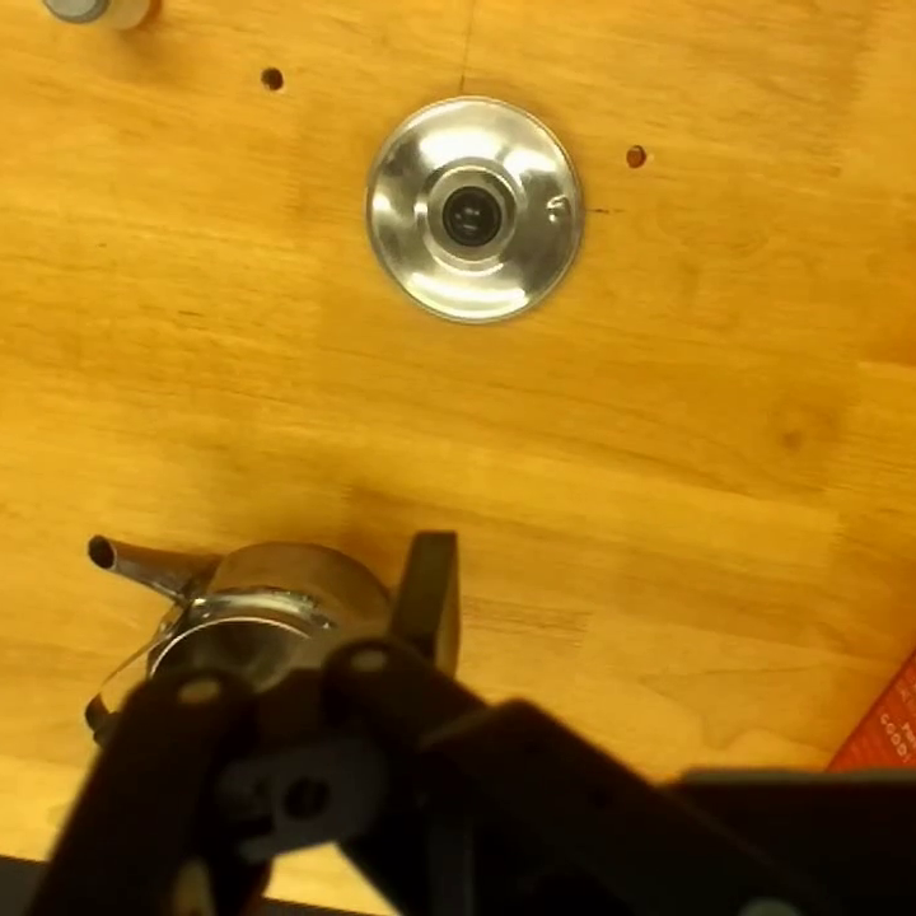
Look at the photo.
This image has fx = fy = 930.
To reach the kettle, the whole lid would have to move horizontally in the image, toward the left.
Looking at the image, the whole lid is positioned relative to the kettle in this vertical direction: up.
